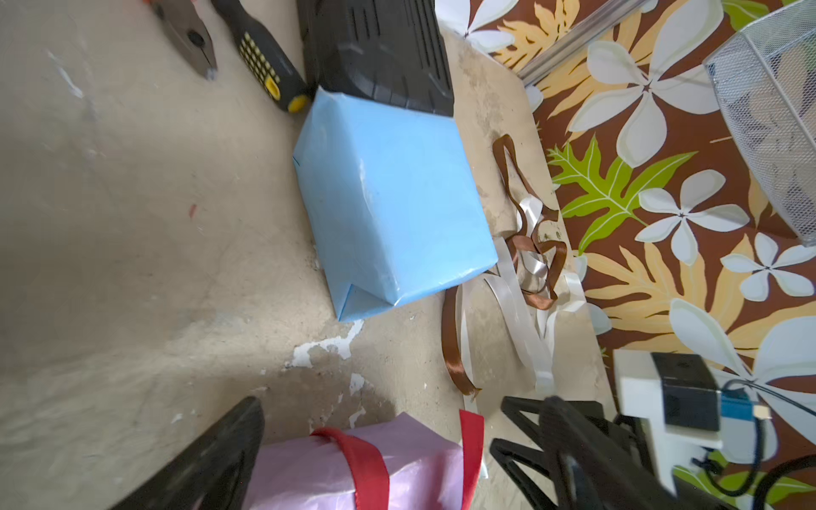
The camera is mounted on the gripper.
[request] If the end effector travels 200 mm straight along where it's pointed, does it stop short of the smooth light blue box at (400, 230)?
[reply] no
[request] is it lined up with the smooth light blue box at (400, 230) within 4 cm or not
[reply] yes
